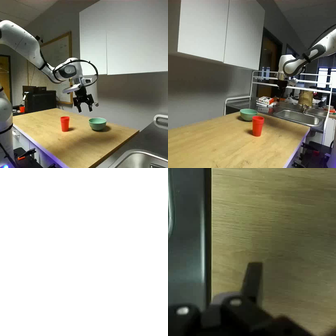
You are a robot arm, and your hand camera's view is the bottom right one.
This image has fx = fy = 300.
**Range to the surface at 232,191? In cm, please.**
It's 36.7cm away.

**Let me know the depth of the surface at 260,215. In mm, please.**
The depth is 368mm.

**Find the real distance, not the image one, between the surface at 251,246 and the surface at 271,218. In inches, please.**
Close to 1.9in.

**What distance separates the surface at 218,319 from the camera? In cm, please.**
Roughly 11.5cm from the viewpoint.

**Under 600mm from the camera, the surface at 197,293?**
yes

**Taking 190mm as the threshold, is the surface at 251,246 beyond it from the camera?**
yes

